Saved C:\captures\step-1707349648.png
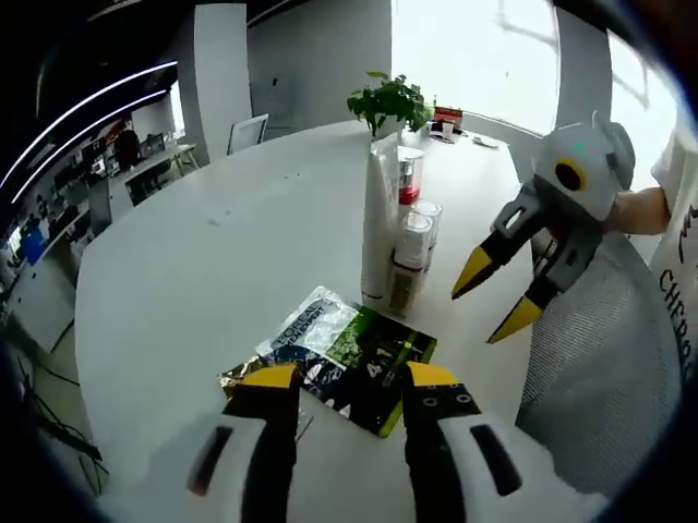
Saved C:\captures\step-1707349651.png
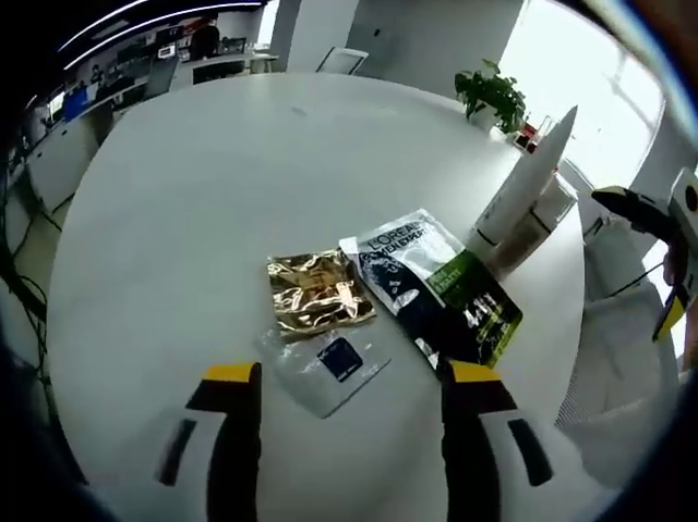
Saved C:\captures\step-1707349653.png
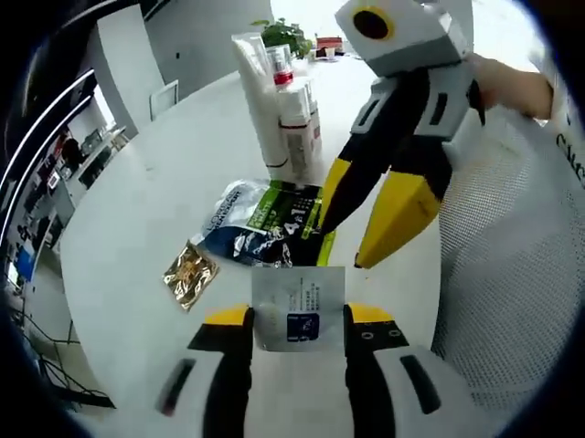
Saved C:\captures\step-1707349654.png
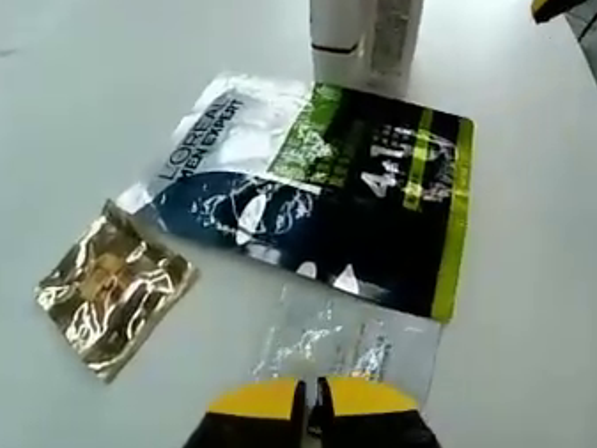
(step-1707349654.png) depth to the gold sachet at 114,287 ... 5.8in
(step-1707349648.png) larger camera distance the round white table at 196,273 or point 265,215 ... point 265,215
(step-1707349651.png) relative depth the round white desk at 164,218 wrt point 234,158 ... -2.9in
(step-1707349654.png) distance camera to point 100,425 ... 4.6in
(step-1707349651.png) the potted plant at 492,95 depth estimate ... 24.9in
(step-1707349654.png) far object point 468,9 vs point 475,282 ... point 468,9
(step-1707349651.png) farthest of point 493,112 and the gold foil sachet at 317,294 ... point 493,112
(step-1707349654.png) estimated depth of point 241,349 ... 5.3in
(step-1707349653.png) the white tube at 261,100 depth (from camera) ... 6.1in
